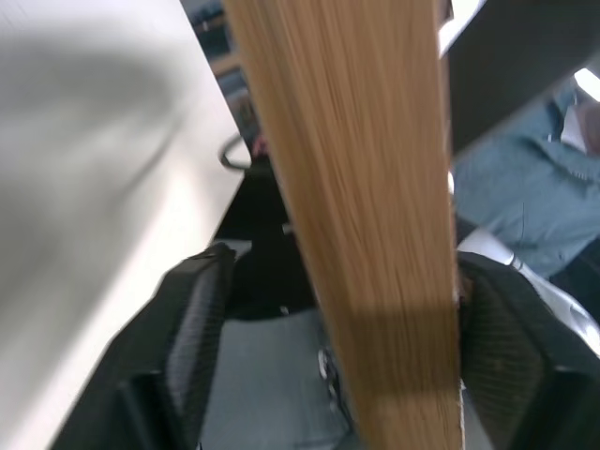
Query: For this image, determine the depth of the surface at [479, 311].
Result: 8.0 cm
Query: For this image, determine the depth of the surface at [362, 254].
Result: 7.5 cm
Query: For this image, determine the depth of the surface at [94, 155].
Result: 27.8 cm
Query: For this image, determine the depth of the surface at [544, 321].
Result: 6.4 cm
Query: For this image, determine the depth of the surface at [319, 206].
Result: 7.3 cm
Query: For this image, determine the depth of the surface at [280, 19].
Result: 6.1 cm
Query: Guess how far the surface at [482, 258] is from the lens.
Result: 8.8 cm
